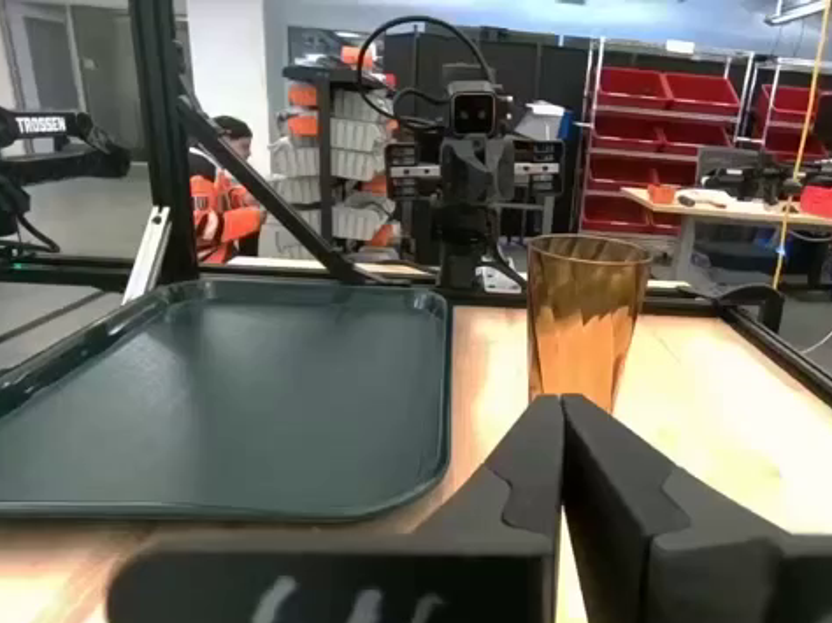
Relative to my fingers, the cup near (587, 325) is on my right.
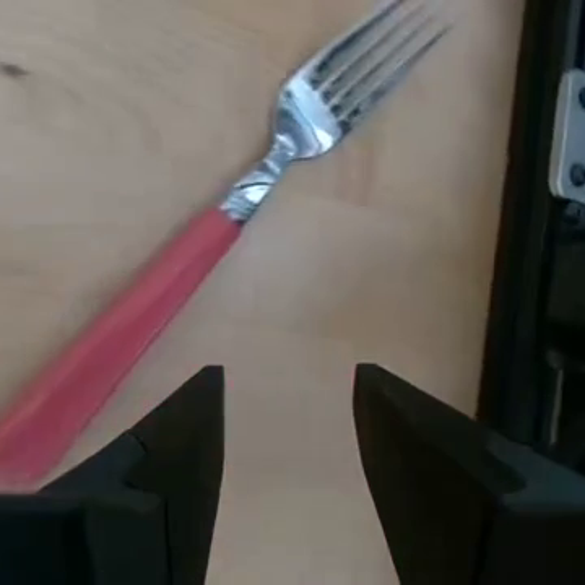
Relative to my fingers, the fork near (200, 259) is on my left.
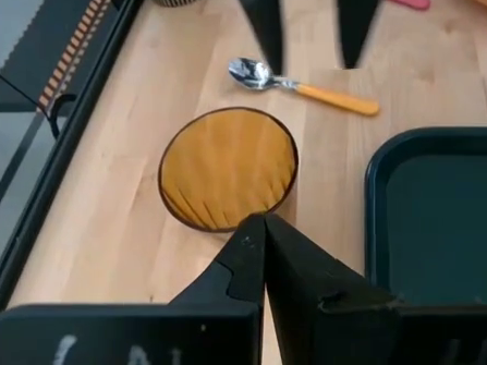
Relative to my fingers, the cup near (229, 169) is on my left.
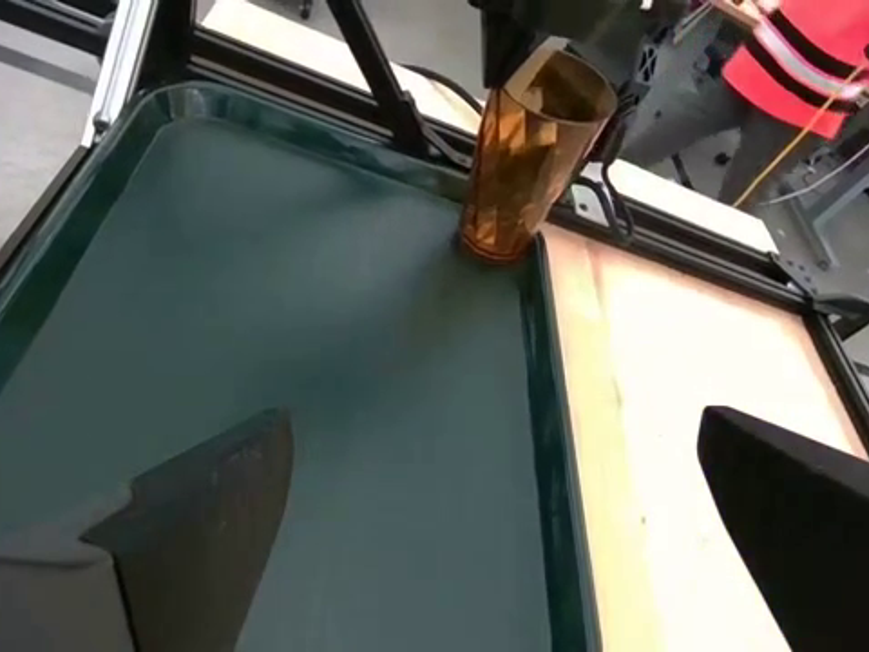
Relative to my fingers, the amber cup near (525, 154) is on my right.
